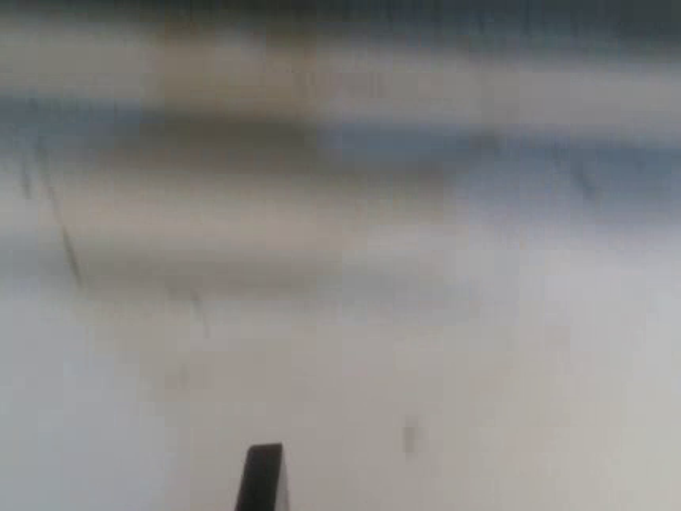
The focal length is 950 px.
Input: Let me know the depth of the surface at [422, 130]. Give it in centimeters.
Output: 51.8
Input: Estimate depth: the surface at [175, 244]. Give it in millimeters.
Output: 487
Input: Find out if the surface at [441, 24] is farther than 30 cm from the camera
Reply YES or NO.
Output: YES
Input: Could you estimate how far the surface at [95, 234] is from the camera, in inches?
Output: 19.2
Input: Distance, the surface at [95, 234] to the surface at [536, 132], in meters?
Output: 0.237
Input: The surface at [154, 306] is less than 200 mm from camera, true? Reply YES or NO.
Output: NO
